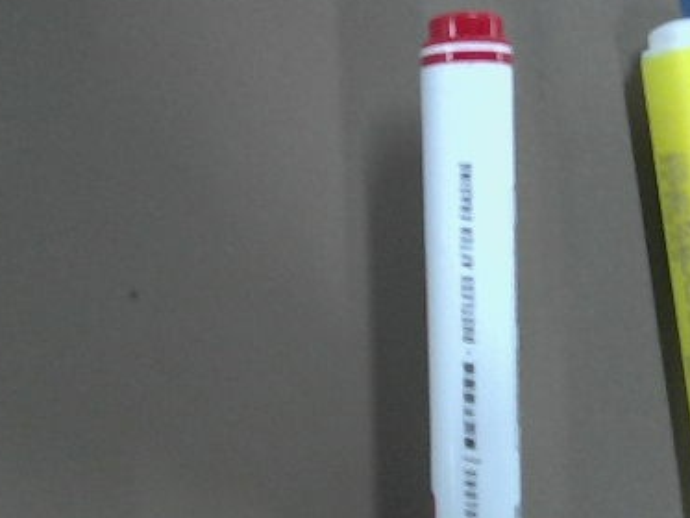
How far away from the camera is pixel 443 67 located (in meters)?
0.136

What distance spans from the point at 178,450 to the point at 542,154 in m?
0.109

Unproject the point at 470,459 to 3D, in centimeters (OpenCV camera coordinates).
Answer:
(2.1, 3.3, 14.3)

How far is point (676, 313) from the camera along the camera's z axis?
20.1 cm

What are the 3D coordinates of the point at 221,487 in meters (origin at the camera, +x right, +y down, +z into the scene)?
(-0.028, 0.052, 0.204)

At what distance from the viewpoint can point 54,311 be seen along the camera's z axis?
7.98 inches

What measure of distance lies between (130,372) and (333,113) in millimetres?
76

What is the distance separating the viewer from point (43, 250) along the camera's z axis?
0.202 m

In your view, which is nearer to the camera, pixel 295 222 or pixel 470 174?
pixel 470 174

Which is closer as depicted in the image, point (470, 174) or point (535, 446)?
point (470, 174)

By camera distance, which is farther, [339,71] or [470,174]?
[339,71]

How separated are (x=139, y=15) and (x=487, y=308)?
0.371 ft

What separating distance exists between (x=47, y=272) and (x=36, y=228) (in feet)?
0.034

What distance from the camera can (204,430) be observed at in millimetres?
204

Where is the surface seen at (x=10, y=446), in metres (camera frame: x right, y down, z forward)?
(-0.075, 0.042, 0.205)

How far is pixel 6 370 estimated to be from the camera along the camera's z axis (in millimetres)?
204

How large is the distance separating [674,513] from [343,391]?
3.32 inches

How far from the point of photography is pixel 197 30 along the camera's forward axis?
0.656 feet

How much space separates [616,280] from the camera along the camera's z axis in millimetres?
201

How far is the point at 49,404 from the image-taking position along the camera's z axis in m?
0.204

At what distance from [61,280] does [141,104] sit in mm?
44
